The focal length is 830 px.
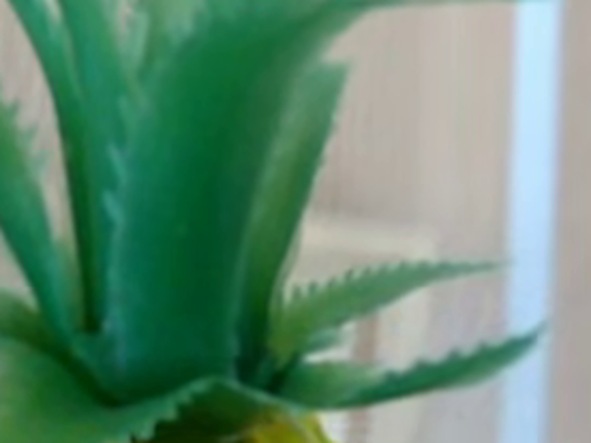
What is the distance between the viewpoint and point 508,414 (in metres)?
0.22

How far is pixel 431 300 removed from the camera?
21.8cm

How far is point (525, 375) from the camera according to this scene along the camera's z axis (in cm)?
22.0

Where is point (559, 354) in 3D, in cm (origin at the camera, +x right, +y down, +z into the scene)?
(7.0, 3.6, 22.2)

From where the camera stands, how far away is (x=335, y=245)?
0.647ft

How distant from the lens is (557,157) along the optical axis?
0.23 m

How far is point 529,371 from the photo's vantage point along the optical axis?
220mm

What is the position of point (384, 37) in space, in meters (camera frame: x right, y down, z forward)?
(0.024, -0.050, 0.229)

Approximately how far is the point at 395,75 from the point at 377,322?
0.07 m

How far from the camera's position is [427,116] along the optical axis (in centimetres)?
22.7

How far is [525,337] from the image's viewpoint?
0.725 feet

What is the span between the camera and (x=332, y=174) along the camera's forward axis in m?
0.22

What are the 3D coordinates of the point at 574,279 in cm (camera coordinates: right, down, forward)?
(7.6, 1.6, 22.7)
